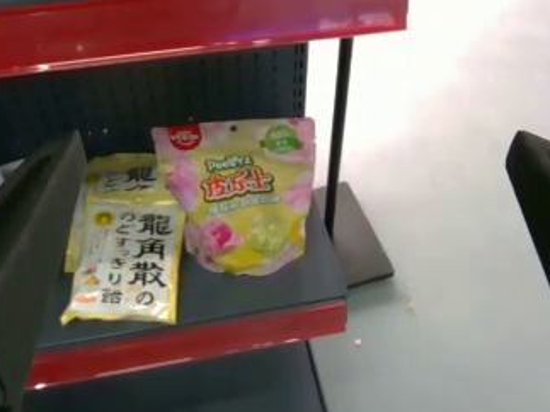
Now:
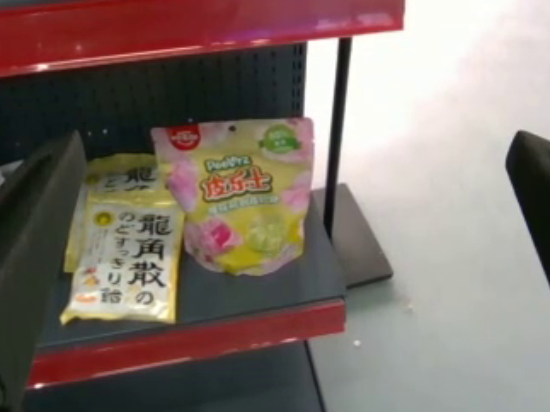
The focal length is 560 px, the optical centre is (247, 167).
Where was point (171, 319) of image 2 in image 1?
[171, 319]
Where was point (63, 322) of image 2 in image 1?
[64, 323]
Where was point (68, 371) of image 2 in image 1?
[69, 372]
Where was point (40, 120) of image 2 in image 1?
[40, 119]
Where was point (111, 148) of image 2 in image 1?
[111, 148]
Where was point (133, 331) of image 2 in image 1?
[134, 331]
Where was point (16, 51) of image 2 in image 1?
[16, 52]
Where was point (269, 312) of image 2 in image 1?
[271, 312]
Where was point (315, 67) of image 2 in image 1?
[317, 66]
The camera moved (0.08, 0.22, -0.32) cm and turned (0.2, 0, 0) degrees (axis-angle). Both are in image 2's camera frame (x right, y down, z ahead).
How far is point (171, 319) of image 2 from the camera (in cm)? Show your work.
Same point in image 1: (171, 319)
Lens distortion: small
Without the rotation = (171, 319) rotated by (-0.2, 0, 0) degrees = (171, 321)
Shift in y = 321 − 319 = 2 px, too small to triangulate
Estimated depth ≈ 65.4 cm
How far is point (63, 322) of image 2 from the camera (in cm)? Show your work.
Same point in image 1: (64, 323)
Lens distortion: small
Without the rotation = (64, 323) rotated by (-0.2, 0, 0) degrees = (64, 325)
Shift in y = 325 − 322 = 3 px, too small to triangulate
Estimated depth ≈ 64.9 cm
